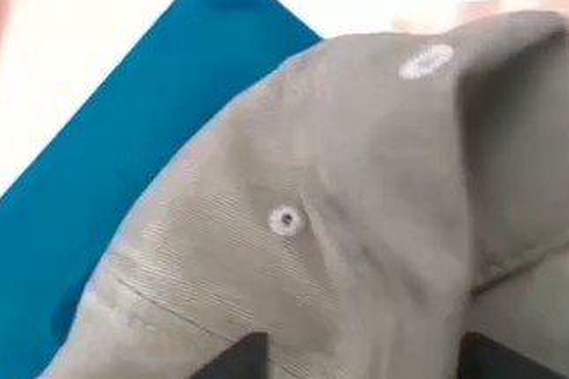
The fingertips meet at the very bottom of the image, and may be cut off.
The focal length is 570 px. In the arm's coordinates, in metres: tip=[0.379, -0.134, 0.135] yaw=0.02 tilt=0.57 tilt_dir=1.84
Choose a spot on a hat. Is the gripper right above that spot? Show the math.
Hat: at (362, 242)
Going straight down, the gripper lands at: (371, 363)
Offset right in the image ≈ -0.001 m
Offset up in the image ≈ 0.026 m
Image right, in the arm's axes = (cos(yaw), sin(yaw)) = (cos(0.02), sin(0.02)) = (1.000, 0.020)
Image up, in the arm's axes = (-sin(yaw), cos(yaw)) = (-0.020, 1.000)
Move = offset right × image right + offset up × image up = -0.001 × (1.000, 0.020) + 0.026 × (-0.020, 1.000) = (-0.002, 0.026) m
Goal = tip + move = (0.379, -0.134) + (-0.002, 0.026) = (0.377, -0.108) m
Distance to move = √((-0.002)² + 0.026²) = 0.026 m
Lined up (within 0.02 m)? 0.026 ≥ 0.02, so no
